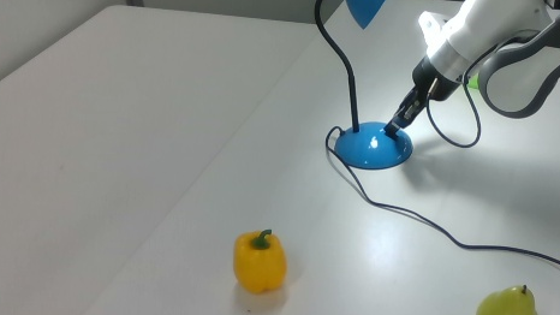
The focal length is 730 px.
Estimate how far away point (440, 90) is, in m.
1.170
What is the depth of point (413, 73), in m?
1.187
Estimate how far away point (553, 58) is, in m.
0.973
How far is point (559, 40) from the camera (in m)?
0.960
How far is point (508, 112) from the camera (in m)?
1.031
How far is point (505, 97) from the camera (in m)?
1.014
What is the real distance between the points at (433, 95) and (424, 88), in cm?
1.8
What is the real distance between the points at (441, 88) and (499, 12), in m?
0.165
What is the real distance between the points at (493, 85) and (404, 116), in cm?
20.8
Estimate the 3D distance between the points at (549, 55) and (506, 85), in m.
0.069
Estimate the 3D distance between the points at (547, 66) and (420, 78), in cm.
24.6
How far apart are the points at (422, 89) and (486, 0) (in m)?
0.186
